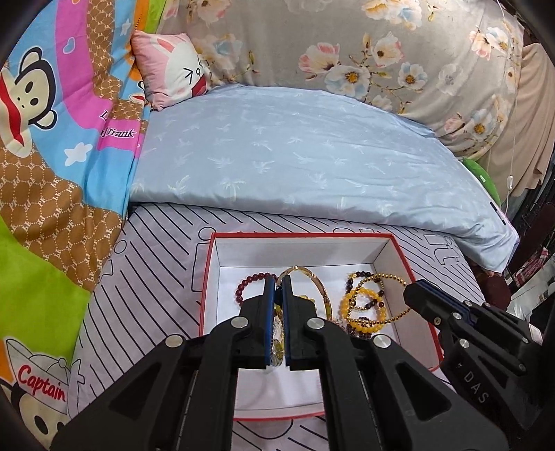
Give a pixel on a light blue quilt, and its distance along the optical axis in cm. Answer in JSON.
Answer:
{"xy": [295, 156], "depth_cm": 42.8}

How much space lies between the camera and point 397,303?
23.1 cm

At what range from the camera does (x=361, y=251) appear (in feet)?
0.90

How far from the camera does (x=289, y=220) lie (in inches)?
13.26

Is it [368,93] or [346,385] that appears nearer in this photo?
[346,385]

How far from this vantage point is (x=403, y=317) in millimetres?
214

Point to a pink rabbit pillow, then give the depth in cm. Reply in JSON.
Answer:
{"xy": [173, 66], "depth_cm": 54.0}

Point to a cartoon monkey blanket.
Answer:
(52,138)

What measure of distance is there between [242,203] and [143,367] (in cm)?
28.7

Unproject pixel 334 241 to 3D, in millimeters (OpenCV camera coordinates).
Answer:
(69, 19, 252)

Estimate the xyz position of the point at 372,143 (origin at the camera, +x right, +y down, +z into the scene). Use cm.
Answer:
(29.0, -25.0, 57.4)

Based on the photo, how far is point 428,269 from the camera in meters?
0.30

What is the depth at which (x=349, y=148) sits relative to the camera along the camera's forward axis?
50.6cm

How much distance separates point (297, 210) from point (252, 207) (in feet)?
0.23

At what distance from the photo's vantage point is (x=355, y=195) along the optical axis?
35.7cm

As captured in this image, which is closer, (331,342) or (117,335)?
(331,342)

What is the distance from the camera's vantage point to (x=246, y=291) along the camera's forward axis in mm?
246

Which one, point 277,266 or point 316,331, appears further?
point 277,266

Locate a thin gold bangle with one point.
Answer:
(317, 283)

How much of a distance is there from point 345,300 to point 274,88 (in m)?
0.94

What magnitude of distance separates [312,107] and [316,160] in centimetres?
46.4

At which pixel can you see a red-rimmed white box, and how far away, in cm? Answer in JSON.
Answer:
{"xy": [381, 253], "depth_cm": 27.8}

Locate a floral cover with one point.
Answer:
(381, 45)
